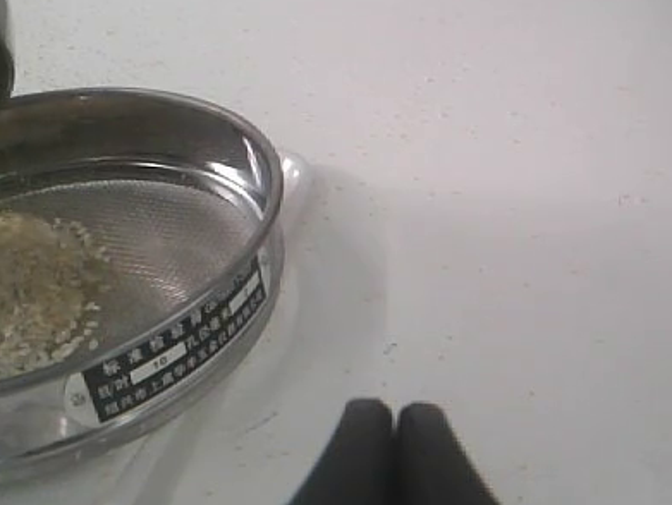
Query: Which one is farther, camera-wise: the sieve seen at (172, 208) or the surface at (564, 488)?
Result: The sieve seen at (172, 208).
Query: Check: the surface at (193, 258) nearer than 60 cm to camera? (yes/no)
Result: Yes.
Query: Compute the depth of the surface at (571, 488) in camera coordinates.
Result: Approximately 0.293 m.
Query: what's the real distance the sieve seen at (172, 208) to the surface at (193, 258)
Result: Approximately 0.040 m.
